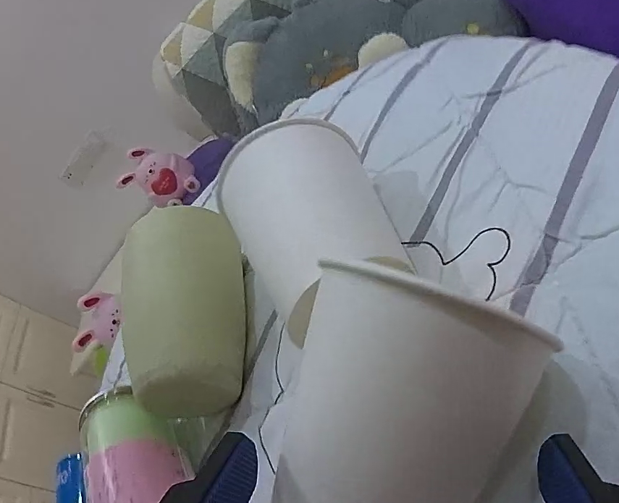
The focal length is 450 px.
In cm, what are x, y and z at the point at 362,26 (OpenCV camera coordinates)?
(7.3, -39.2, 70.0)

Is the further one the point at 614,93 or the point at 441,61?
the point at 441,61

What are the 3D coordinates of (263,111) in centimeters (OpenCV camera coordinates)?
(-9.6, -27.0, 83.5)

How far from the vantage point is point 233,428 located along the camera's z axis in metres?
0.23

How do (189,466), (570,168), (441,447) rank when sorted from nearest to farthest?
(441,447) → (570,168) → (189,466)

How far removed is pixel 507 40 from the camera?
22.4cm

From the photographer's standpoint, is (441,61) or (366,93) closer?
(441,61)

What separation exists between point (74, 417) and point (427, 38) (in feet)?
6.41

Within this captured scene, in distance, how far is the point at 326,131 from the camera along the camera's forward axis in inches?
7.89

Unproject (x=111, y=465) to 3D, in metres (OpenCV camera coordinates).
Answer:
(-0.107, 0.103, 0.195)

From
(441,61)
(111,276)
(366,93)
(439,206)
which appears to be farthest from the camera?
(111,276)

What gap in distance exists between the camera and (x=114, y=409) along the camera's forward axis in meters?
0.23

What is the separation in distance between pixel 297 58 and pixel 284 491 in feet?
2.50

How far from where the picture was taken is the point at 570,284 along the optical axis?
0.13 m

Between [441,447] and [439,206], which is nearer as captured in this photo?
[441,447]

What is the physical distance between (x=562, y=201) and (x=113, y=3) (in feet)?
3.84

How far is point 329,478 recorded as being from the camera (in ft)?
0.33

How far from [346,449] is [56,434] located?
2013 mm

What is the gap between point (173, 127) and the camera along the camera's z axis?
1.26m

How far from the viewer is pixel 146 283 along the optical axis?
0.778 ft

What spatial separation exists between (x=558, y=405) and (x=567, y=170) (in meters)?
0.09

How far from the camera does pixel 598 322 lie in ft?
0.38

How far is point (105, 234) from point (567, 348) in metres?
1.67
